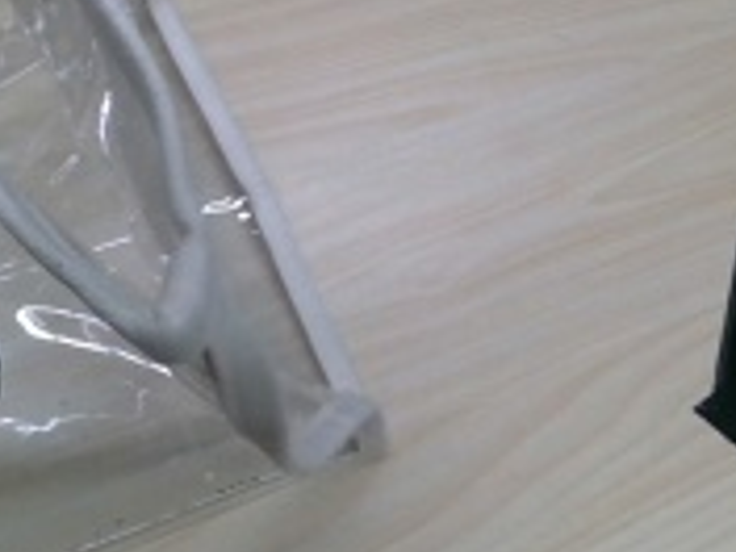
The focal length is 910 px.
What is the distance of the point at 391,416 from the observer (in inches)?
12.47

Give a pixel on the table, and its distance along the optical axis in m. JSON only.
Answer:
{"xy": [558, 127], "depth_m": 0.374}

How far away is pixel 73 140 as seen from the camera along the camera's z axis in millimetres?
332

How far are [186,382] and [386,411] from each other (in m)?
0.069

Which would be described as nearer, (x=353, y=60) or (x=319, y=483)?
(x=319, y=483)

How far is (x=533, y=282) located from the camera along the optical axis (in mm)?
346

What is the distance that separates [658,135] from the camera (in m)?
0.382

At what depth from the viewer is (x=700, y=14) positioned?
1.349 ft

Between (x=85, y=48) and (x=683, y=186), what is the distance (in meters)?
0.245

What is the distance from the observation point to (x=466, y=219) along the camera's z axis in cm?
35.1

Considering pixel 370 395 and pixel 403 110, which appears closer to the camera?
pixel 370 395

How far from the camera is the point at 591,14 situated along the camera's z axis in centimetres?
40.1

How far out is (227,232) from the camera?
330 mm

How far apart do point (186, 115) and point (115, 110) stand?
0.090 ft

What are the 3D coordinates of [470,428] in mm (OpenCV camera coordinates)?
(34, 52, 320)

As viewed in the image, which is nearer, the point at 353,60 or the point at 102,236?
the point at 102,236

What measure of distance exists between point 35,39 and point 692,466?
0.291 meters

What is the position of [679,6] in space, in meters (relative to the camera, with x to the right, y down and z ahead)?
(0.138, -0.121, 0.412)
